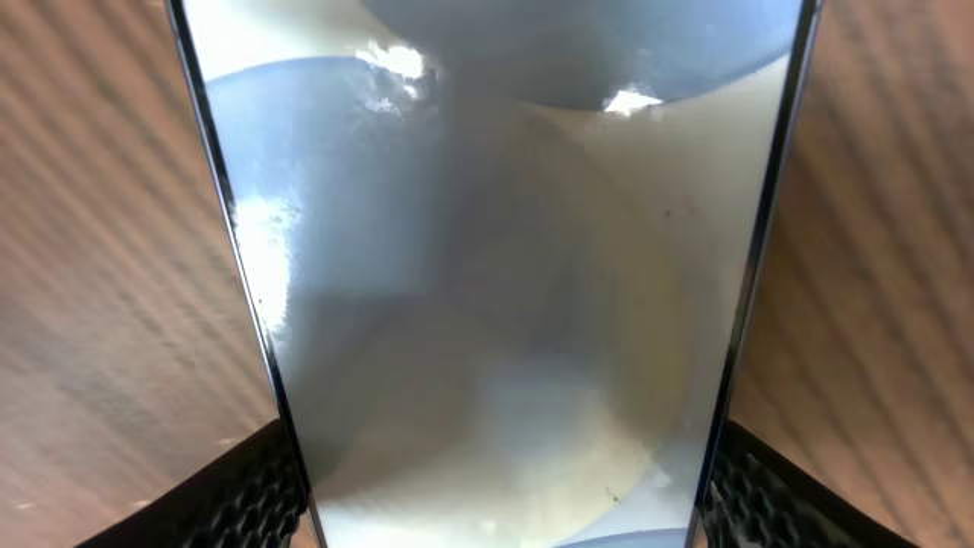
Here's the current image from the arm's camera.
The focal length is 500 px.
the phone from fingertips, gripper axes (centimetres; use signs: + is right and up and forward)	[0, 6, 0]
